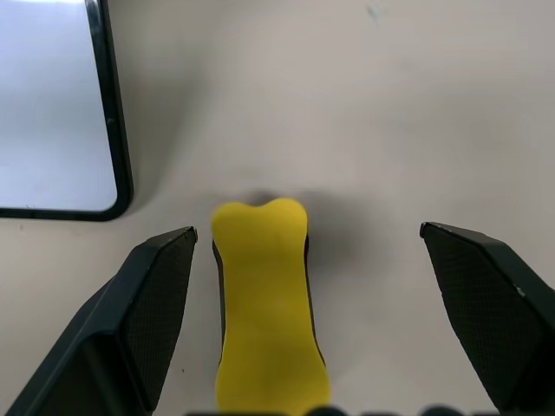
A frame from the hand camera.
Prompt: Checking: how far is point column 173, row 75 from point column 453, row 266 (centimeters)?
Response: Around 12.6cm.

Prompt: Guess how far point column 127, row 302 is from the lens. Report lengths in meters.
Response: Around 0.063m.

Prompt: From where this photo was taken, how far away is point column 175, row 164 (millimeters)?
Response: Around 147mm.

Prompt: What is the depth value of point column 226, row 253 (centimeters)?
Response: Around 12.0cm.

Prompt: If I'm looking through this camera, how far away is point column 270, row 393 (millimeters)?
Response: Around 106mm.

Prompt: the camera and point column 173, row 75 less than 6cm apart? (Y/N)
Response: N.

